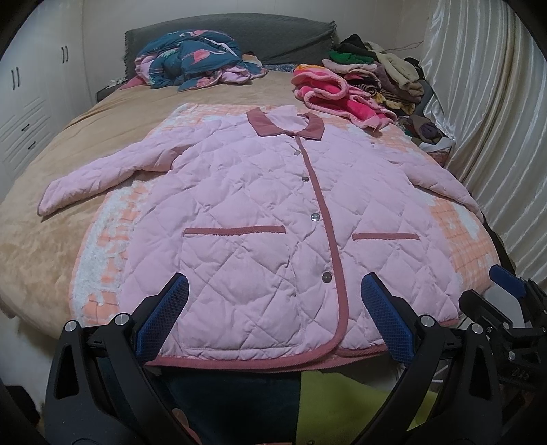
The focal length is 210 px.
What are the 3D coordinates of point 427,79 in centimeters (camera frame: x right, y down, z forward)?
(147.4, -132.3, 125.5)

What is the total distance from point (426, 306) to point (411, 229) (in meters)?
0.144

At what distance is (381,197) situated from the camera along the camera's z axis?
368 millimetres

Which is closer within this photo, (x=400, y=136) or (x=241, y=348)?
(x=241, y=348)

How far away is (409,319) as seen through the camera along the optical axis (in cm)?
6.5

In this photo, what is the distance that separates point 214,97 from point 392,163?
814 millimetres

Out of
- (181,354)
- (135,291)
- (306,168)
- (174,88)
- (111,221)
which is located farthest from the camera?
(174,88)

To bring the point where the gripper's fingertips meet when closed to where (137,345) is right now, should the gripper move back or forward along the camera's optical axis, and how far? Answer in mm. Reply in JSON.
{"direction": "back", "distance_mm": 77}

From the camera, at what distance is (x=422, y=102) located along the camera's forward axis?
1381 millimetres

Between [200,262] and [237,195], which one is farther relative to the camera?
[237,195]

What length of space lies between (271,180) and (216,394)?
0.346 metres

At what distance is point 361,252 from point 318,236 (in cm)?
6.9

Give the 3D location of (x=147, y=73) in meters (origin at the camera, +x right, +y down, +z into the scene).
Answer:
(-0.933, -1.072, 1.073)

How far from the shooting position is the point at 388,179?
16.19 inches

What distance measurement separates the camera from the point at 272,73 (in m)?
1.431

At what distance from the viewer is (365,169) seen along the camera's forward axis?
0.440 metres

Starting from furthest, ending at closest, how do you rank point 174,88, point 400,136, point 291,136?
point 174,88, point 400,136, point 291,136

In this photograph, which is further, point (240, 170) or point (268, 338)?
point (240, 170)

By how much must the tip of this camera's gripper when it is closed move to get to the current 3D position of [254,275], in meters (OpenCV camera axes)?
(-0.022, 0.035, 0.116)

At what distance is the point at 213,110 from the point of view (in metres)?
0.698

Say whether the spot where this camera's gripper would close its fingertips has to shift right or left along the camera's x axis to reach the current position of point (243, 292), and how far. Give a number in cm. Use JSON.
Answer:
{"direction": "left", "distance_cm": 3.5}

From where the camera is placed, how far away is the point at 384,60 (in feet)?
4.258

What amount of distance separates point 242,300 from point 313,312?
8.7 cm

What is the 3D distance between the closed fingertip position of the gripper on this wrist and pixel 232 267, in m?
0.132

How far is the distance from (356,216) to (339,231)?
0.048 meters

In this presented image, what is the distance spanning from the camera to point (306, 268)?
0.863ft

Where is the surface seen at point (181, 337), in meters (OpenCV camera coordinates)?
(-0.107, 0.139, 0.199)
